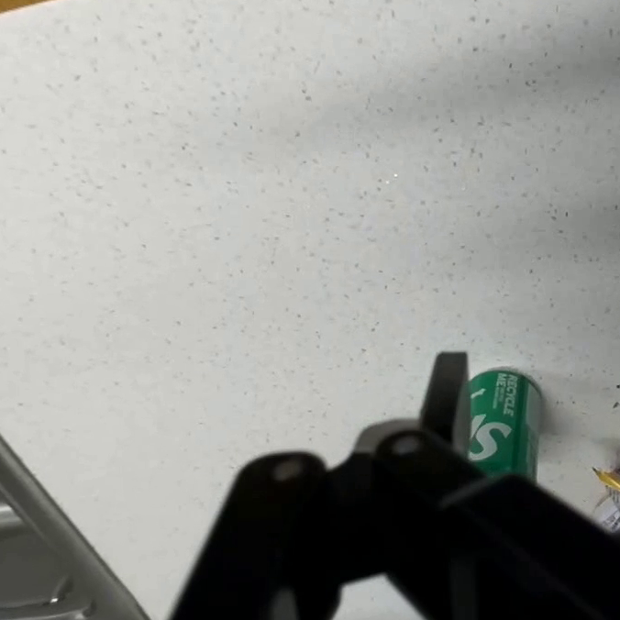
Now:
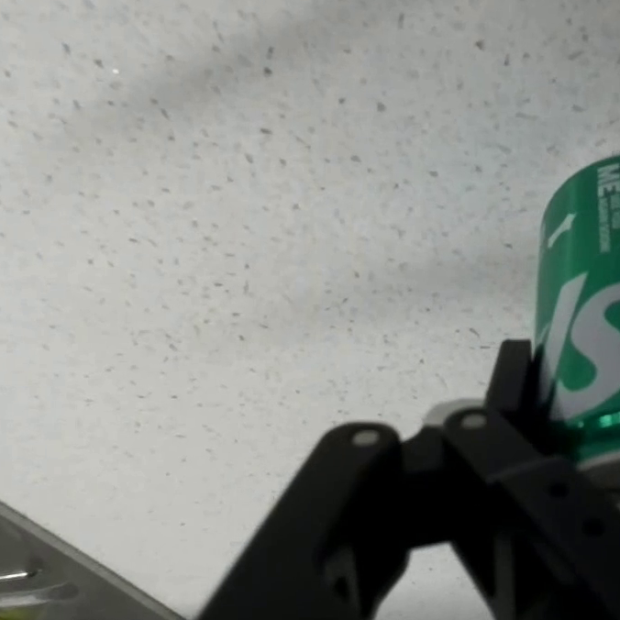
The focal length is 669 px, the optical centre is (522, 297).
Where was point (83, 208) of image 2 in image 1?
[256, 368]
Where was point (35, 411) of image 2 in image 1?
[155, 471]
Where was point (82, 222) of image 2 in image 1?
[251, 374]
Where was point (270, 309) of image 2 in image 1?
[332, 425]
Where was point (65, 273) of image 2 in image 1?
[227, 396]
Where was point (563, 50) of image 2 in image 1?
[495, 340]
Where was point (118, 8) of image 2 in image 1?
[318, 299]
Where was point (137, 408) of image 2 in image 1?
[224, 474]
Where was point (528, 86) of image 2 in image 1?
[480, 349]
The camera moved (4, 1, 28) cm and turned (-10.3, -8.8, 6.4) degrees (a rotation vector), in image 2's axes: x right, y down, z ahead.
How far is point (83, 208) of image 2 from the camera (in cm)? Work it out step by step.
Match in image 1: (256, 368)
Lens distortion: small
Without the rotation = (256, 368) rotated by (10.3, 8.8, -6.4) degrees = (373, 269)
Parallax in x = 373 - 83 = 290 px
Pixels from centre = 373 - 522 = -149 px
Depth = (focal length * move right - pixels from centre * move ahead) / parallax = (669 * 4 - (-149) * 28) / 290 = (2676 - (-4172)) / 290 = 6848 / 290 = 23.6 cm
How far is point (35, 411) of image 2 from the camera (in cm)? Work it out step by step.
Match in image 1: (155, 471)
Lens distortion: small
Without the rotation = (155, 471) rotated by (10.3, 8.8, -6.4) degrees = (301, 370)
Parallax in x = 301 - 35 = 266 px
Pixels from centre = 301 - 522 = -221 px
Depth = (focal length * move right - pixels from centre * move ahead) / parallax = (669 * 4 - (-221) * 28) / 266 = (2676 - (-6188)) / 266 = 8864 / 266 = 33.3 cm
